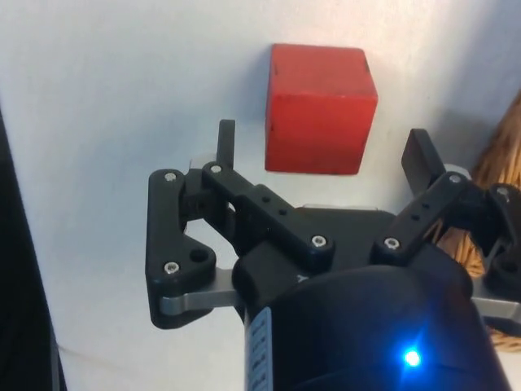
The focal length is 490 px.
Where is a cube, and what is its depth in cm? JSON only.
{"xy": [319, 107], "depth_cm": 23.2}
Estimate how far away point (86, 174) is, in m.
0.329
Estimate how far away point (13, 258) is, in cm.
118.4
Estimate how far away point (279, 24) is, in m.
0.257
